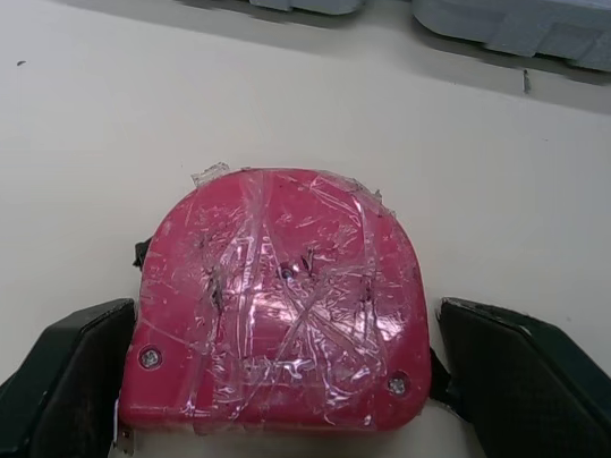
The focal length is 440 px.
Q1. Can you tell whether the pink tape measure is broader than 5 inches?
(A) Yes
(B) No
A1. B

